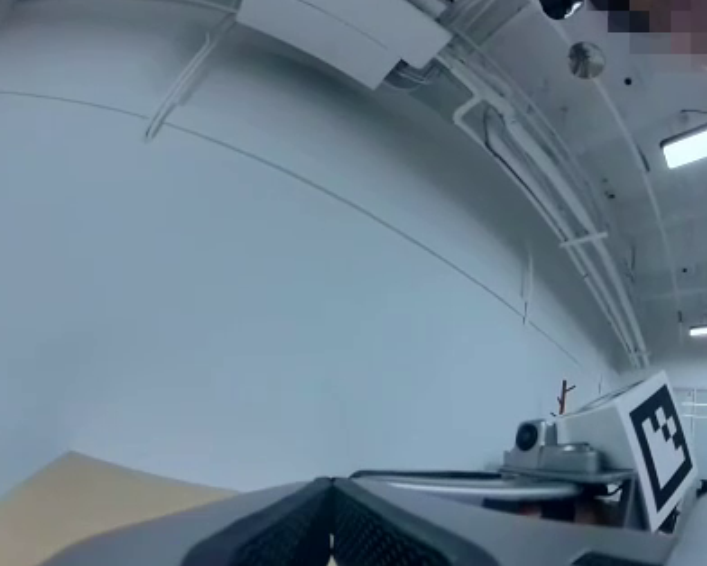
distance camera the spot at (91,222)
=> Roughly 0.76 m
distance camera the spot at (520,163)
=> Roughly 1.51 m
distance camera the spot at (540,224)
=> Roughly 2.49 m
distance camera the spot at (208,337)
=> Roughly 0.87 m
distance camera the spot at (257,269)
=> Roughly 1.03 m
